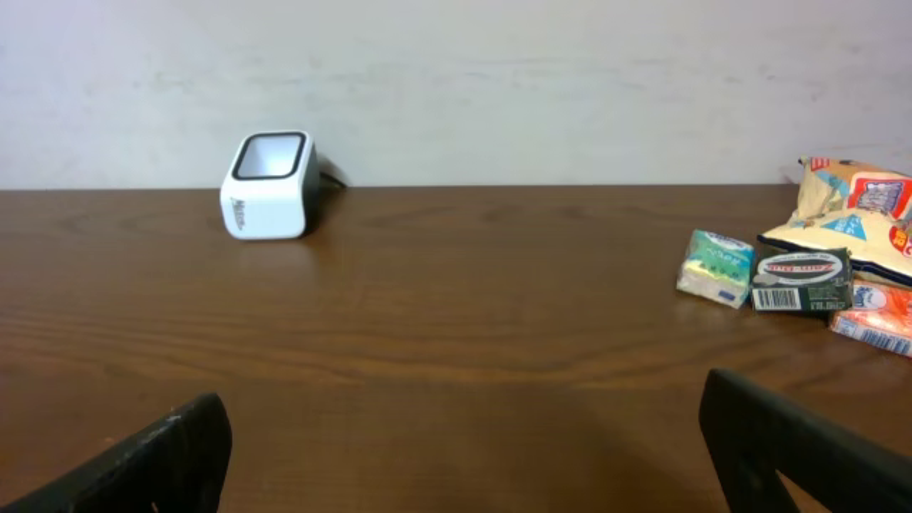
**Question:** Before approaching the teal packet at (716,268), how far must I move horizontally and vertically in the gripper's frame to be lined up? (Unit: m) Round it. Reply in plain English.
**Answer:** Aligning the claw with the teal packet at (716,268) in the end effector's frame takes 0.22 m to the right and 0.10 m down.

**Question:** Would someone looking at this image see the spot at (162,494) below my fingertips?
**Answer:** Yes.

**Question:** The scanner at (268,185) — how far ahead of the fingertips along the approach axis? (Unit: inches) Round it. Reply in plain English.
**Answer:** The remaining forward travel before the fingers are even with the scanner at (268,185) is 16 in.

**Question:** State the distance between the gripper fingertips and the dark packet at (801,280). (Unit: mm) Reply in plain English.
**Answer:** Distance from the claw tips to the dark packet at (801,280) is estimated at 374 mm.

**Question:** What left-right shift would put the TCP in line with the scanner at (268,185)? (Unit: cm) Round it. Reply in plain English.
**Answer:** The lateral move that lines the hand up with the scanner at (268,185) is 19 cm to the left.

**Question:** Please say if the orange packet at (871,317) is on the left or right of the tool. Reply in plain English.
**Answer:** To center on the orange packet at (871,317), the arm must translate right.

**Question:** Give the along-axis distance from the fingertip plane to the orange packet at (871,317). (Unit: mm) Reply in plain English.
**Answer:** Along where the gripper points, the separation between its tips and the orange packet at (871,317) is 215 mm.

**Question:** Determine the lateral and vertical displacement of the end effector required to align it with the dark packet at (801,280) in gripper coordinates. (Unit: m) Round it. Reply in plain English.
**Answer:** The sideways and vertical offset from the gripper's axis to the dark packet at (801,280) is 0.27 m to the right and 0.09 m down.

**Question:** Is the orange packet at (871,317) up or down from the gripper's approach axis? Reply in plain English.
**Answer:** In the end effector's frame, the vertical direction toward the orange packet at (871,317) is down.

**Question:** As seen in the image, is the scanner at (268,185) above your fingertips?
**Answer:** Yes.

